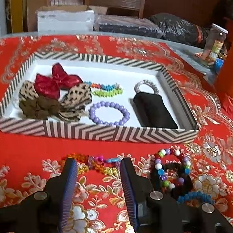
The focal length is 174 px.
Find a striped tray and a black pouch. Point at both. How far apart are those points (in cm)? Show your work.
Striped tray: pixel (94, 133), depth ≈ 25.3 cm
Black pouch: pixel (153, 111), depth ≈ 28.6 cm
Difference in the image plane ≈ 10.5 cm
Depth difference = 28.6 - 25.3 = 3.3 cm
Straight-line distance = sqrt(difference in the image plane^2 + depth difference^2) = sqrt(10.5^2 + 3.3^2) = 11.0 cm
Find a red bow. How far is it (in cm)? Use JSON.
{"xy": [57, 82], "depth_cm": 31.4}
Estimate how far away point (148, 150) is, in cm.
26.6
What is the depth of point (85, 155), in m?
0.243
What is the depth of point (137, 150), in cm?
26.3
